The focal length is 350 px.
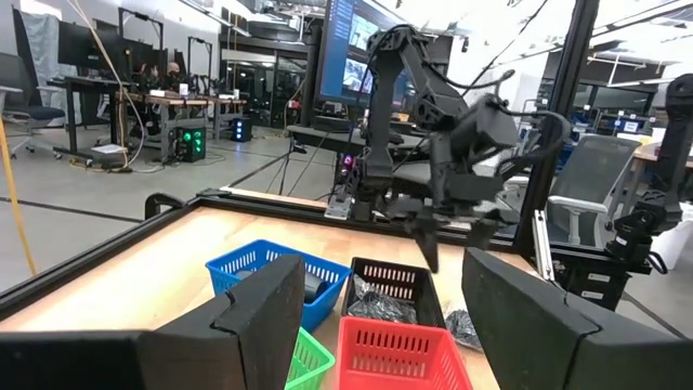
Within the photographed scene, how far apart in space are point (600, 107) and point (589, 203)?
11.866 feet

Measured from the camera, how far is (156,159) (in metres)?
4.028

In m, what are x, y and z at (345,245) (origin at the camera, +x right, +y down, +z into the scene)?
(-0.007, 0.093, 0.699)

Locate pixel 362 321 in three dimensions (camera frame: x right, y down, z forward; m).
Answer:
(0.013, 0.124, 0.354)

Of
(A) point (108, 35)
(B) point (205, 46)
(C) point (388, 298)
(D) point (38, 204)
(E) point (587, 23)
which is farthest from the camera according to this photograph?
(B) point (205, 46)

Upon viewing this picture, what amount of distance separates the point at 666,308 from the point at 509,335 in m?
3.324

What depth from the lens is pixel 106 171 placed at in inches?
134.46

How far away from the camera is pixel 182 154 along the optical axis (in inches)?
153.55

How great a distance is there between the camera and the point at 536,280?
3.20 inches

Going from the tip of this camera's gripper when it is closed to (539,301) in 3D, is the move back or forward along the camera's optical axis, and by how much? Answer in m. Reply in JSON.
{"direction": "back", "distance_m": 0.040}

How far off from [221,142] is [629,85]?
18.630ft

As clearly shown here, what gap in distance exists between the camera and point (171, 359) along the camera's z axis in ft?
0.134

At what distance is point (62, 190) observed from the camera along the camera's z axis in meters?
2.780

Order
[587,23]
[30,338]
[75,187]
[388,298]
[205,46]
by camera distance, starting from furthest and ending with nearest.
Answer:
[205,46]
[75,187]
[587,23]
[388,298]
[30,338]

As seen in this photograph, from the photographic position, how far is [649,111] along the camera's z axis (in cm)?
438.9

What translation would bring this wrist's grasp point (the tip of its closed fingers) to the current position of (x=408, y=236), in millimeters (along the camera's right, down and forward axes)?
(124, 67, 685)

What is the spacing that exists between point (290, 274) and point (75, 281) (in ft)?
1.684

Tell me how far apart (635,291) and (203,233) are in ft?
10.586

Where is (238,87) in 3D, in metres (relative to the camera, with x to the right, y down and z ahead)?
(-1.582, -1.589, 4.993)

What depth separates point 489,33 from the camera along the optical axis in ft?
14.293

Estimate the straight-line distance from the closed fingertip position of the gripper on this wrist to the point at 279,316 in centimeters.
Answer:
4.1

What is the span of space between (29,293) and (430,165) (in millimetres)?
530

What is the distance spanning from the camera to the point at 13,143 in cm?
373.3

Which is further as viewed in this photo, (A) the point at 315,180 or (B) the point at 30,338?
(A) the point at 315,180

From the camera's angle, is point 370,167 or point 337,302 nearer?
point 337,302

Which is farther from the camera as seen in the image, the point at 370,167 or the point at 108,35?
the point at 108,35

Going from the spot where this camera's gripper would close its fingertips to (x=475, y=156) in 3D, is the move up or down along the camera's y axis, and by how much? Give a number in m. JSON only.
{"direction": "up", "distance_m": 0.075}
